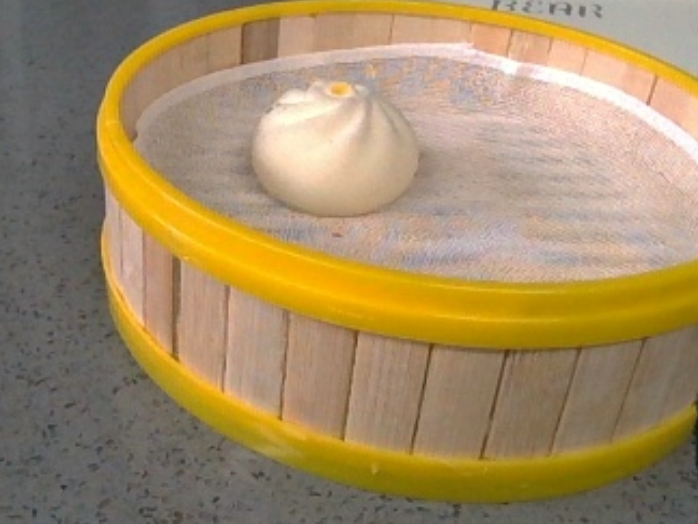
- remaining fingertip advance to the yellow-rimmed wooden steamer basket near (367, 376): 0.088 m
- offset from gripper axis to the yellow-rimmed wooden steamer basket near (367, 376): right by 0.019 m, down by 0.065 m
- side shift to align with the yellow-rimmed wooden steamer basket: right by 0.019 m
